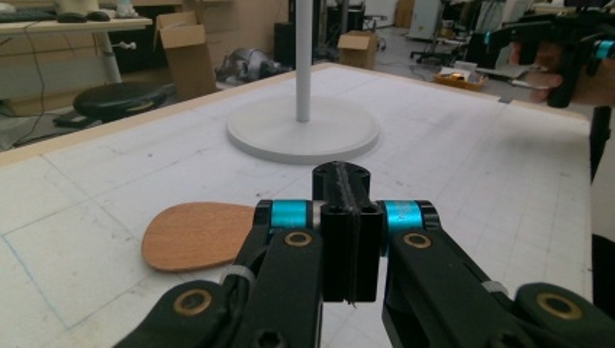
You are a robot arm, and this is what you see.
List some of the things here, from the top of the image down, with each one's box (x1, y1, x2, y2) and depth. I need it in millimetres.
1. cardboard box: [157, 12, 216, 100]; 2035 mm
2. cardboard box: [338, 30, 379, 70]; 2923 mm
3. cardboard box: [434, 74, 487, 91]; 2848 mm
4. black round stool: [73, 81, 167, 123]; 1091 mm
5. white round-base stand: [228, 97, 380, 164]; 411 mm
6. wooden paddle: [142, 203, 254, 271]; 243 mm

